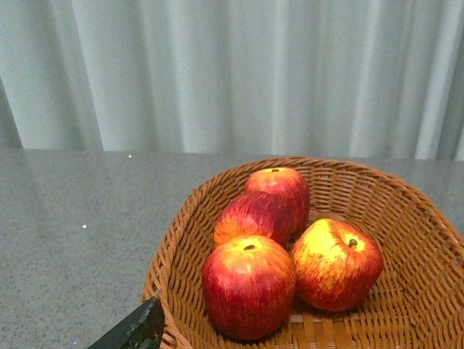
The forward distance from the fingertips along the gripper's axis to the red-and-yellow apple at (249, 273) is 11.3 cm.
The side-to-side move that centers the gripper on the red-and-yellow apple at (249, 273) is 2.8 cm to the left.
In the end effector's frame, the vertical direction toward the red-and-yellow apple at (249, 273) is down.
